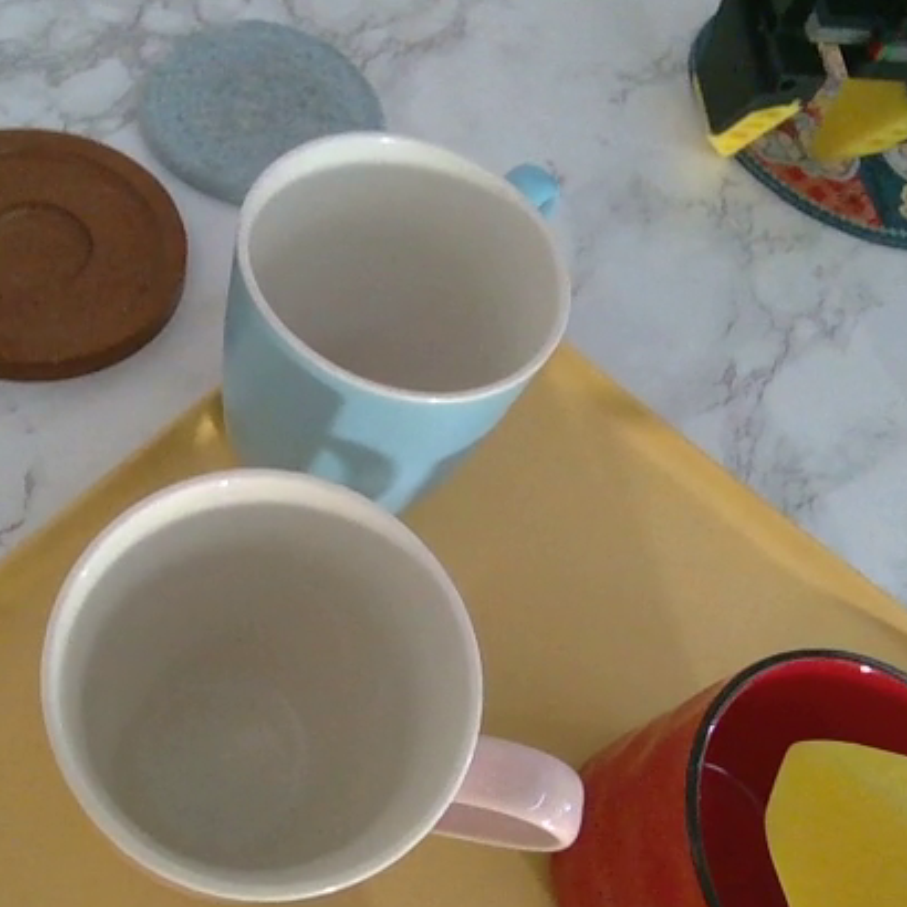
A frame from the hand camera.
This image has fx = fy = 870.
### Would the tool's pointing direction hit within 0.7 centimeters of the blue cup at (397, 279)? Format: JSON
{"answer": false}

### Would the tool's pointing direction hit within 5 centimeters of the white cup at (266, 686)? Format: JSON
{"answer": false}

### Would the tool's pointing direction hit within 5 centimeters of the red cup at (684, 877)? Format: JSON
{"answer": false}

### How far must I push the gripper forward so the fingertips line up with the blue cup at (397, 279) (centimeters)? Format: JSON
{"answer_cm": 19.1}

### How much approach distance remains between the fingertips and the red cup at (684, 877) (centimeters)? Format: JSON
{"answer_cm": 5.3}

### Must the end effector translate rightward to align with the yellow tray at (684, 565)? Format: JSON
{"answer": true}

